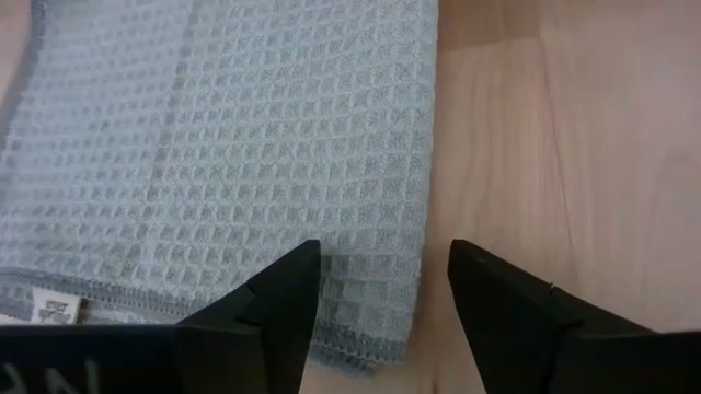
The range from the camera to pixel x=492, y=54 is 10.9 cm.
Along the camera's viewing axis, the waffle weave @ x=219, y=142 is 13.2 cm out.
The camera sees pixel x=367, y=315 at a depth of 10.1 cm.
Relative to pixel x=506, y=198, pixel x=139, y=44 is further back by 5.7 cm.
